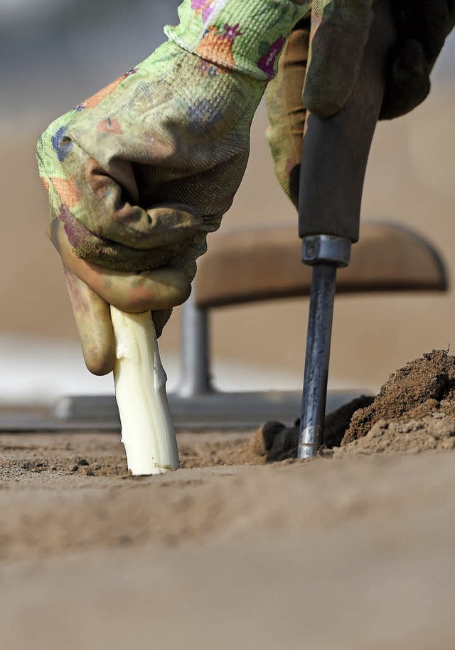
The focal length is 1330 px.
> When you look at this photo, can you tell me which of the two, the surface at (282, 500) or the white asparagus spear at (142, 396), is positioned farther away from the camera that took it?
The white asparagus spear at (142, 396).
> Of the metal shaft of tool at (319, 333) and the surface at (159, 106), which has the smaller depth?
The surface at (159, 106).
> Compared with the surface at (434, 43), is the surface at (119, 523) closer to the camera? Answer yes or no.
Yes.
